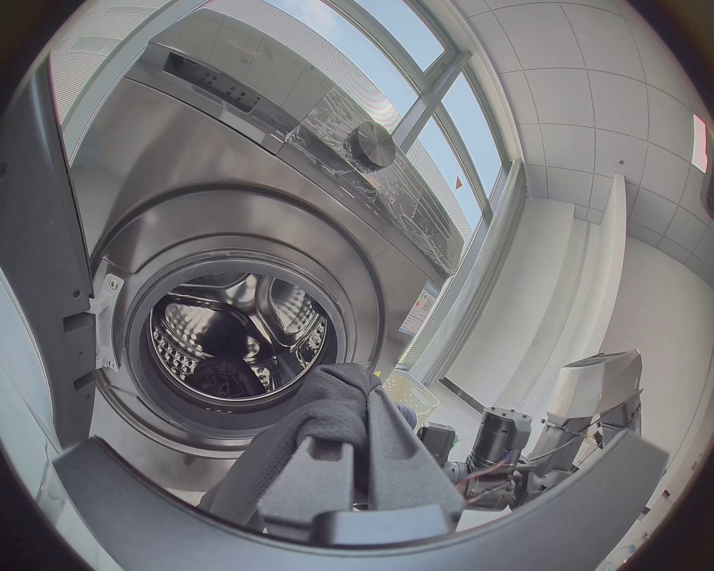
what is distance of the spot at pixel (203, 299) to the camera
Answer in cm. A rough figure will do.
41 centimeters
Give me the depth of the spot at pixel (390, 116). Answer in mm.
977 millimeters
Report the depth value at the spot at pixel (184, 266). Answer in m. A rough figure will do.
0.15 meters
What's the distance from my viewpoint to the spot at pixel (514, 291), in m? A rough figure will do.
1.90 meters
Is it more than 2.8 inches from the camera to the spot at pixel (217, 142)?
yes
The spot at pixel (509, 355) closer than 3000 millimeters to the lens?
yes
